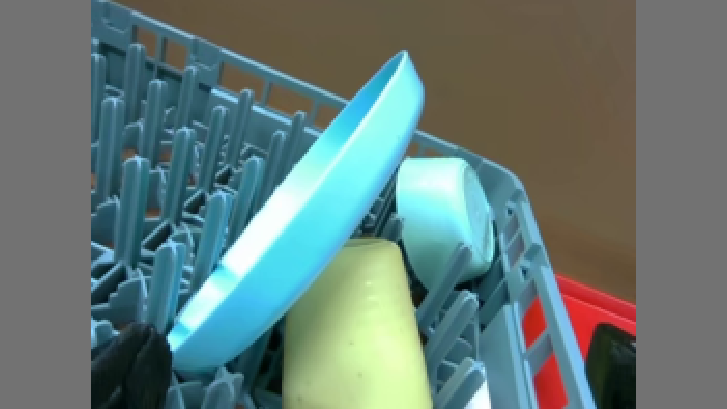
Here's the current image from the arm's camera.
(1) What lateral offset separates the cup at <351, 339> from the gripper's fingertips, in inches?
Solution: Left: 0.5 inches.
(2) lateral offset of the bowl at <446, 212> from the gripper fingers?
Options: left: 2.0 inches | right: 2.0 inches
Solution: right: 2.0 inches
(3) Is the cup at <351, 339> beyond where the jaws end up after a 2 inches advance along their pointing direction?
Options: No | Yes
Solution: Yes
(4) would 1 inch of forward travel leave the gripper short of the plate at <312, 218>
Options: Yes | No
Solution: Yes
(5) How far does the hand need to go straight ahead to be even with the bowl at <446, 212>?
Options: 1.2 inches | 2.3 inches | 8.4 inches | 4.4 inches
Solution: 8.4 inches
